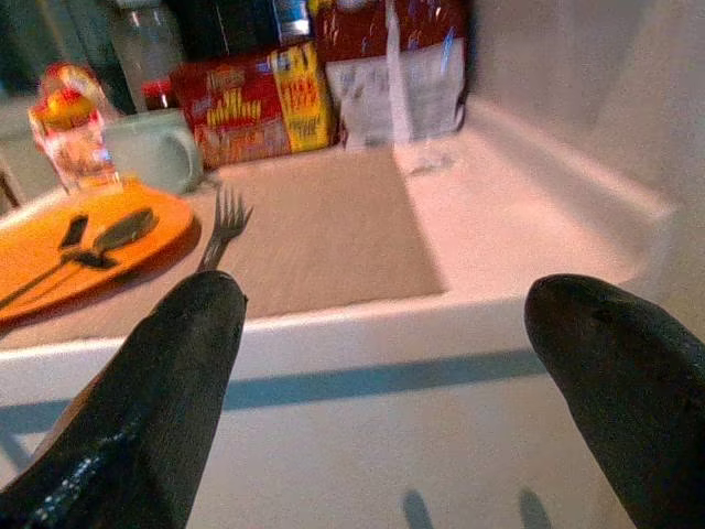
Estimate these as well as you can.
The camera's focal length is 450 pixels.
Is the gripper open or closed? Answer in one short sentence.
The gripper is open.
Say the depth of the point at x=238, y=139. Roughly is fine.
Approx. 533 mm
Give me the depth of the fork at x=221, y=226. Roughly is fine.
Approx. 352 mm
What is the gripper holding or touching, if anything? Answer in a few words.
Nothing.
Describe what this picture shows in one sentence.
Two dark gripper fingers face a white counter with a brownish mat, a fork, an orange plate with a spoon on it, a pale mug, and some colourful packages at the back.
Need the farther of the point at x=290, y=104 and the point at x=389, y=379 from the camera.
The point at x=290, y=104
